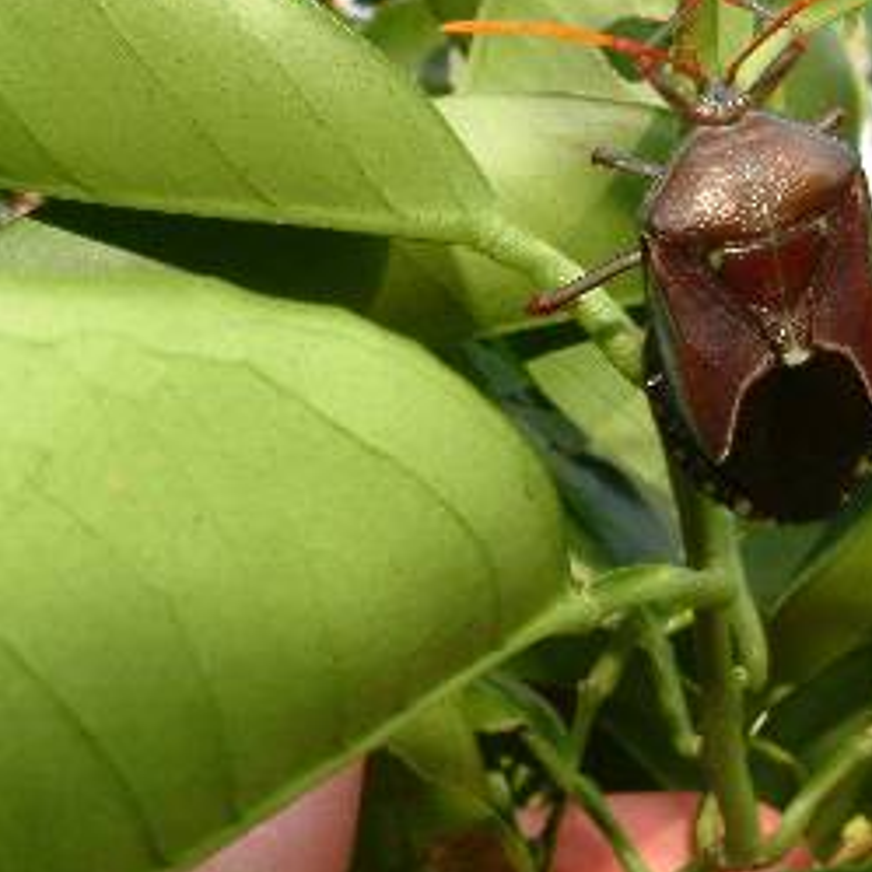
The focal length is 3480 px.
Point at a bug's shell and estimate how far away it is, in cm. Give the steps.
Pixel: (772, 316)
Endpoints: (751, 117), (793, 520)
Size in the image = √((793 − 751)² + (520 − 117)²) = 405 px
Real size ≈ 2.4 cm
Distance from the camera = focal length × real size ÷ size in the image = 3480 × 2.4 ÷ 405 = 20.6 cm
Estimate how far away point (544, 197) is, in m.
0.20
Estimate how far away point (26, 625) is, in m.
0.15
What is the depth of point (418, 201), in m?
0.18
